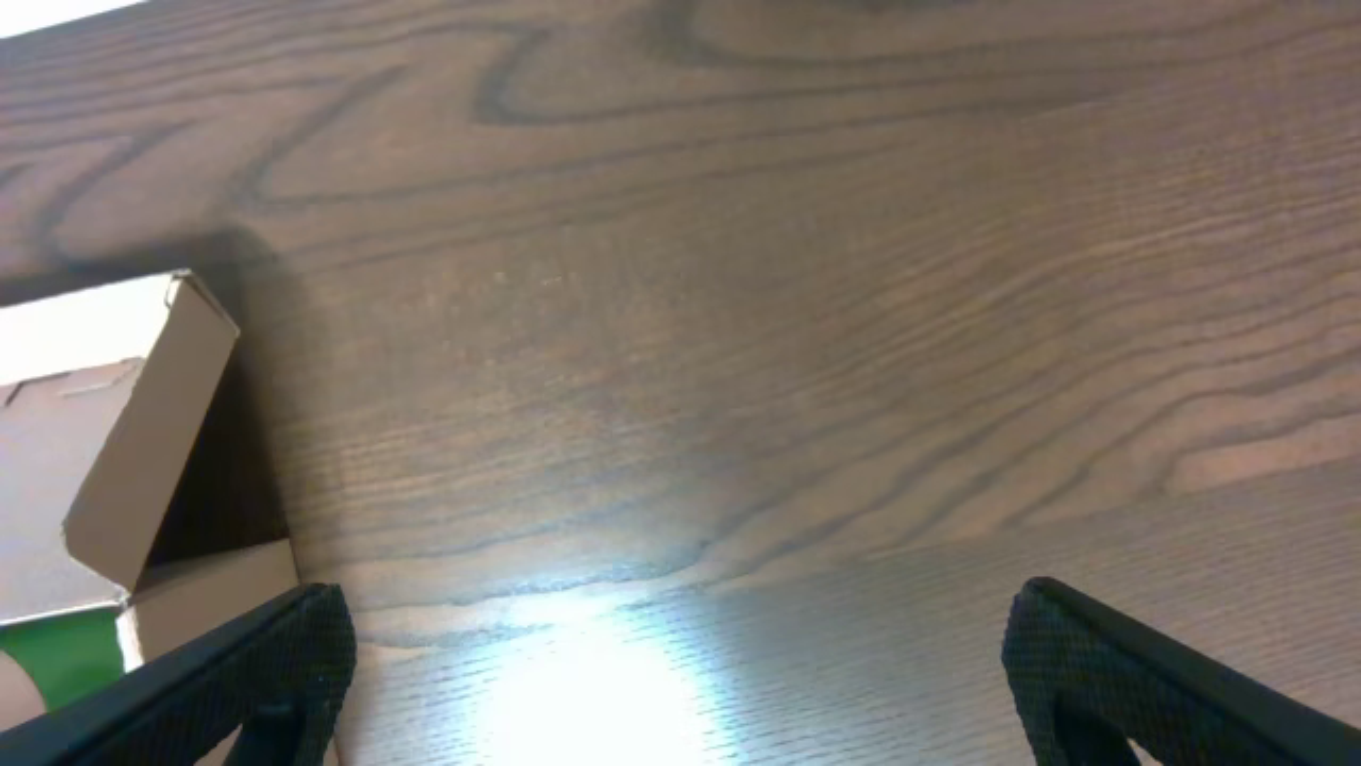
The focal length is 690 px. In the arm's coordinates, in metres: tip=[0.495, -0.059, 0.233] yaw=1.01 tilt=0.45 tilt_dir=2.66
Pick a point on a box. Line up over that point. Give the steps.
Box: at (115, 350)
Going straight down, the gripper lands at: (696, 460)
Offset right in the picture ≈ -0.266 m
Offset up in the picture ≈ 0.051 m
Picture right, in the arm's axes = (cos(yaw), sin(yaw)) = (cos(1.01), sin(1.01)) = (0.532, 0.847)
Picture up, in the arm's axes = (-sin(yaw), cos(yaw)) = (-0.847, 0.532)
Move = offset right · picture right + offset up · picture up = -0.266 · (0.532, 0.847) + 0.051 · (-0.847, 0.532) = (-0.185, -0.198) m
New position = tip + move = (0.495, -0.059) + (-0.185, -0.198) = (0.310, -0.257) m
Length of the move = √((-0.185)² + (-0.198)²) = 0.271 m
Lined up before moving (within 0.02 m)? 0.271 ≥ 0.02, so no
